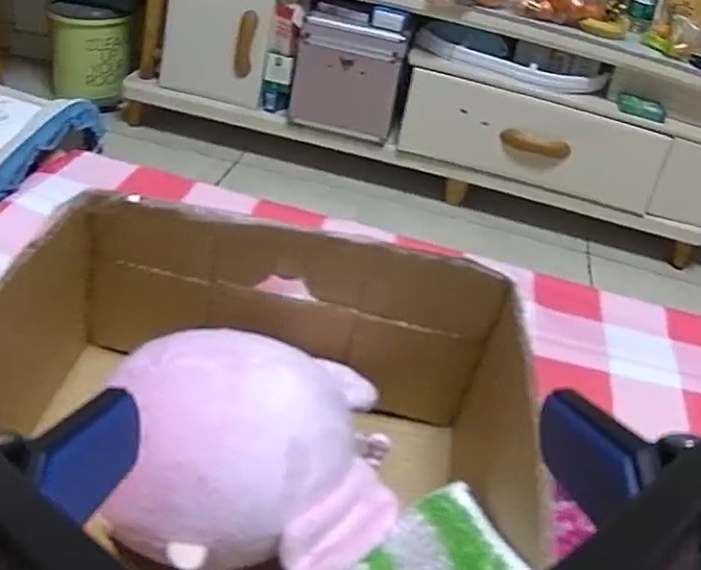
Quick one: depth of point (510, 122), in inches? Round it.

51 in

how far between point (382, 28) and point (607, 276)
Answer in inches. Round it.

25 in

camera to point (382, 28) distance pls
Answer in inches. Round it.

50 in

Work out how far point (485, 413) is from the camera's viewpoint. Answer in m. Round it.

0.31 m

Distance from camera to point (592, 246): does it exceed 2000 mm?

no

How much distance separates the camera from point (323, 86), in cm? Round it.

133 cm

